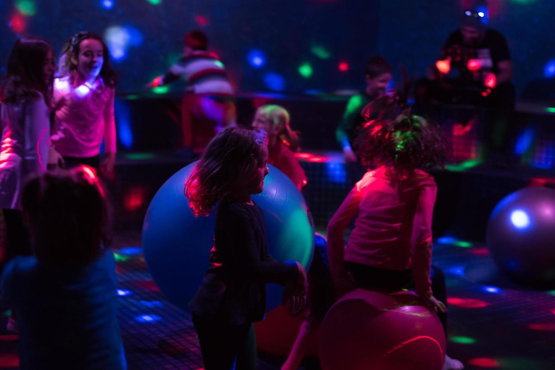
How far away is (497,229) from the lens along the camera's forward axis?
5.63 m

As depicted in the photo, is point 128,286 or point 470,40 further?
point 470,40

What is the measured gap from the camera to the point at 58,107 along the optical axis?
5027 millimetres

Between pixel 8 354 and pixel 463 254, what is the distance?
12.5ft

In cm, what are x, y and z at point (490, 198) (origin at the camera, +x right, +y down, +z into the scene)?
(188, 12, 686)

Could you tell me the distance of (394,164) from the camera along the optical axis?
12.1 ft

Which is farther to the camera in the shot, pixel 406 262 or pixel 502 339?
pixel 502 339

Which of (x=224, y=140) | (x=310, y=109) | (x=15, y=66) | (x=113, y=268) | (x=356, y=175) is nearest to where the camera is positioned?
(x=113, y=268)

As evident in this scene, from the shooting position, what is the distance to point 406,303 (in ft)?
11.4

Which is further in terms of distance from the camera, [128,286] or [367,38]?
[367,38]

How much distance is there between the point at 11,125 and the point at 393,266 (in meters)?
2.25

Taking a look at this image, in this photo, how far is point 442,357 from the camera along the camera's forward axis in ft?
11.5

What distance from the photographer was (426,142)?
12.0ft

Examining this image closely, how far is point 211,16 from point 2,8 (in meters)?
2.39

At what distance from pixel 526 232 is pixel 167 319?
2.57m

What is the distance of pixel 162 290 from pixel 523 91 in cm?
616

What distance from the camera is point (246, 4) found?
934 centimetres

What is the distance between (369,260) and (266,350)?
0.87 meters

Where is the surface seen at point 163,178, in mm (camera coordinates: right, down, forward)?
(-1067, -64, 7242)

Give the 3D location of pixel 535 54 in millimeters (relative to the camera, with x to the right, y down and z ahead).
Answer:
(2870, -1459, 8653)

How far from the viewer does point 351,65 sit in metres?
10.1

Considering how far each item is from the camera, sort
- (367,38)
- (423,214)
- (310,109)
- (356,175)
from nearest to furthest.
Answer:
(423,214)
(356,175)
(310,109)
(367,38)

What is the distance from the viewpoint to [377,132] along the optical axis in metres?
3.78
